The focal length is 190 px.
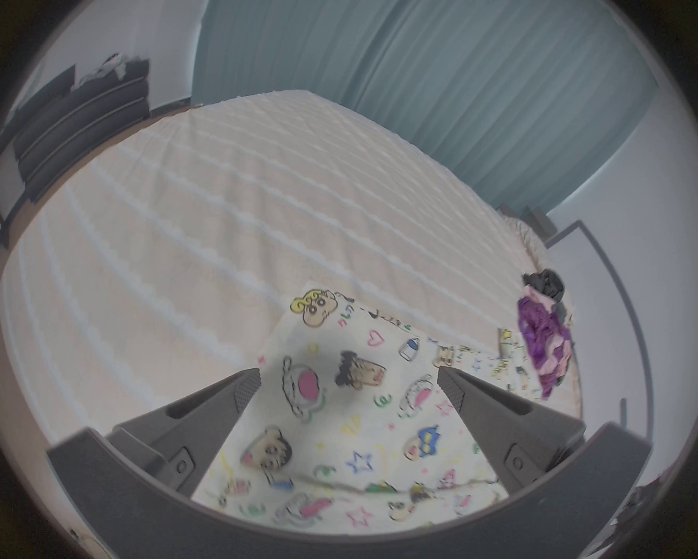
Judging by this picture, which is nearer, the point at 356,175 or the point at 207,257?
the point at 207,257

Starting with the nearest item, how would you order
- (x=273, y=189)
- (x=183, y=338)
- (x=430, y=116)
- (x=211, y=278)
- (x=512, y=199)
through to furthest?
(x=183, y=338)
(x=211, y=278)
(x=273, y=189)
(x=430, y=116)
(x=512, y=199)

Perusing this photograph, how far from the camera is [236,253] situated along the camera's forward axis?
207 mm

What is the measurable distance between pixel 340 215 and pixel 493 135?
1.387m

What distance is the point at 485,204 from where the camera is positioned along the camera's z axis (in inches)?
34.66

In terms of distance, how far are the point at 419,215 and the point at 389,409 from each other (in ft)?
1.356

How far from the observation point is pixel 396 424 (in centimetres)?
17.4

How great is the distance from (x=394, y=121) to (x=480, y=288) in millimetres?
1223

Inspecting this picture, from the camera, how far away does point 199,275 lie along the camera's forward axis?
0.176 meters

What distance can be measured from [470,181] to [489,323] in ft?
4.226

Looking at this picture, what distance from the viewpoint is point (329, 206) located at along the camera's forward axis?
0.316 meters

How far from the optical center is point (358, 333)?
21.7 cm

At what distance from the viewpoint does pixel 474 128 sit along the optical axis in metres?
0.870

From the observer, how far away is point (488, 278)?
44.1 cm

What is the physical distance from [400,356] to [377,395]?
2.31 inches

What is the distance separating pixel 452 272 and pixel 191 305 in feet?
1.448

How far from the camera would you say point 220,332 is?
0.161 m

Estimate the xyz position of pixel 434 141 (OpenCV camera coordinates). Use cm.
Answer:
(58.0, -92.4, 102.8)

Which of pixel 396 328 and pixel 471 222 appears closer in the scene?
pixel 396 328

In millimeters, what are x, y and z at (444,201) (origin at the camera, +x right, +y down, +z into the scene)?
(332, -267, 578)

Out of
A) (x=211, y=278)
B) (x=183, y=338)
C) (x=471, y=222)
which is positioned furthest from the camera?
(x=471, y=222)

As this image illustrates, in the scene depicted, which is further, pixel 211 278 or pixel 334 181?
pixel 334 181

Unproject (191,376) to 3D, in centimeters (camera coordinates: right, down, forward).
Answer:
(-14.2, 8.9, 12.9)
